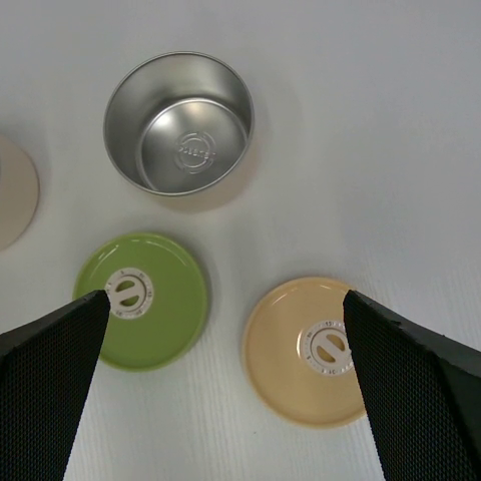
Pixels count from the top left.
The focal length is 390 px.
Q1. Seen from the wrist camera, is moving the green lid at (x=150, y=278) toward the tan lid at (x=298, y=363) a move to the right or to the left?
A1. right

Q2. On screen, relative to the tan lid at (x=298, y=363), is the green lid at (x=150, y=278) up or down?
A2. up

